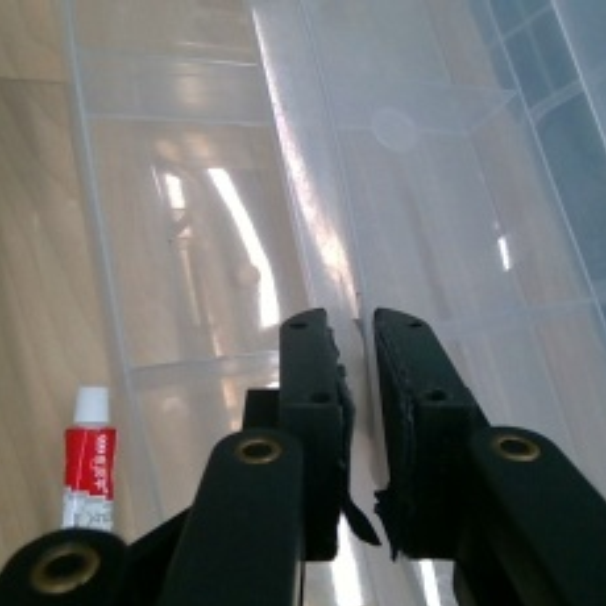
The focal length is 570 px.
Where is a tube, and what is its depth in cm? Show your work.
Location: (88, 462)
Edges: (66, 457), (113, 458)
Apparent size = sqrt((113 - 66)^2 + (458 - 457)^2) = 47 px
Real size: about 1.9 cm
Distance from the camera = focal length * real size / apparent size = 570 * 1.9 / 47 = 23.0 cm
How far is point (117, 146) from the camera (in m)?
0.307
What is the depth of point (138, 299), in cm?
28.6
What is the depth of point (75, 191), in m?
0.290
